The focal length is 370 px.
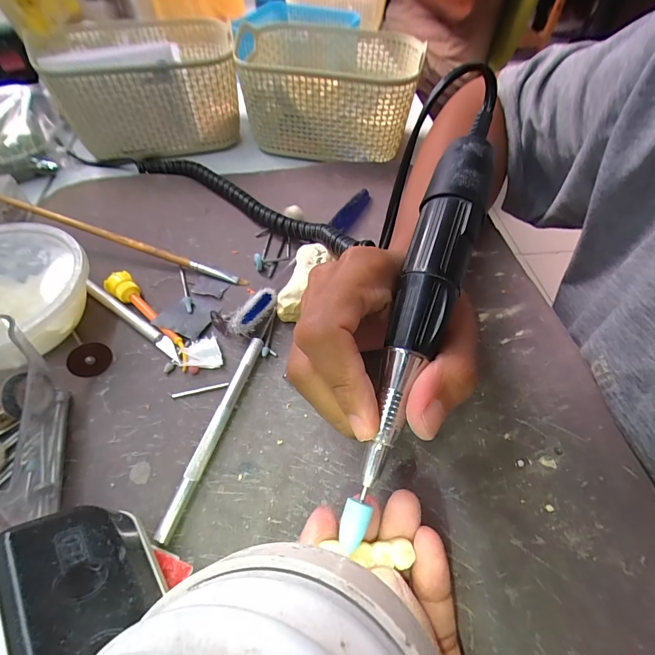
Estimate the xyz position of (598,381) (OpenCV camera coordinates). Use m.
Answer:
(0.163, 0.032, 0.222)

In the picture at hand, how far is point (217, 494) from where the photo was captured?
18.6 cm

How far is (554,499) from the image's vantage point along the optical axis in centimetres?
18.8

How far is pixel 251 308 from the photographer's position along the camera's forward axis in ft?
0.765

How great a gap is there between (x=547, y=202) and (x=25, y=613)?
1.375 ft

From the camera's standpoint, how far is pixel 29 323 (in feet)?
0.642

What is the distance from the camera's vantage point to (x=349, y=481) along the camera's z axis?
19.2cm

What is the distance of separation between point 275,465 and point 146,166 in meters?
0.298

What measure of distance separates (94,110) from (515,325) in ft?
1.281

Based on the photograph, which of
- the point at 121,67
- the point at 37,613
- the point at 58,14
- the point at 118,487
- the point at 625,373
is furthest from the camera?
the point at 58,14

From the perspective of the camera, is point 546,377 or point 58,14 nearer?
point 546,377

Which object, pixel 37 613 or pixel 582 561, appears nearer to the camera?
pixel 37 613

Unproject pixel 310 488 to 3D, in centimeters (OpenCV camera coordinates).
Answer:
(-0.9, 8.3, 18.9)

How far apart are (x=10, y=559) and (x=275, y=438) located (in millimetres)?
115

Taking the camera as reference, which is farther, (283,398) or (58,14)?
(58,14)

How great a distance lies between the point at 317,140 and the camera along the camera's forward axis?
35.4 centimetres

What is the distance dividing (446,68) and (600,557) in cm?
126.6

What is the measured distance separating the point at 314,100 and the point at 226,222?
134mm

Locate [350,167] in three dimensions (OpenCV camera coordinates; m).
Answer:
(0.023, -0.158, 0.362)

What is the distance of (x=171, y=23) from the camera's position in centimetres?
37.4

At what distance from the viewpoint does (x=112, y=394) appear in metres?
0.217

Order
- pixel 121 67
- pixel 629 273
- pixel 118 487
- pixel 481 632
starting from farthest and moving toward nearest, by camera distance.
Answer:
pixel 121 67 → pixel 629 273 → pixel 118 487 → pixel 481 632

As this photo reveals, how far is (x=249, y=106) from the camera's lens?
0.348m
